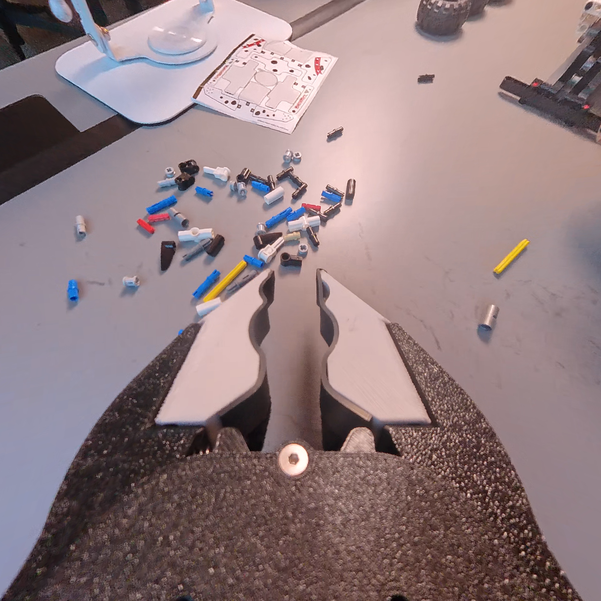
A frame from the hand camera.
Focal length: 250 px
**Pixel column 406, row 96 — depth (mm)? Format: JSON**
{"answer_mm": 258}

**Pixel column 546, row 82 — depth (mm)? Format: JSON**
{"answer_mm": 242}

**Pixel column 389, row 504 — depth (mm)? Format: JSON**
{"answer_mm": 46}

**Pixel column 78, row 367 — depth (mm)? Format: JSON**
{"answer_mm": 156}

